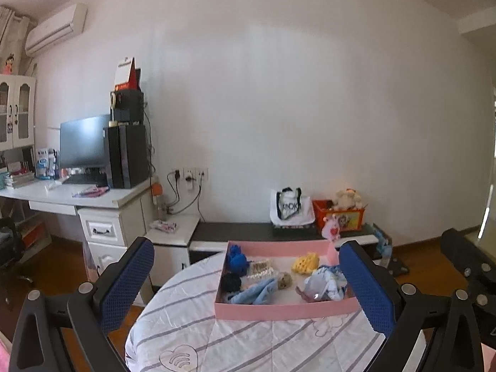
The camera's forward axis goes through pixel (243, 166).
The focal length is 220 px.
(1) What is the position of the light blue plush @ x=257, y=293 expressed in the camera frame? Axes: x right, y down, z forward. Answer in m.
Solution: 0.021, 0.226, 0.392
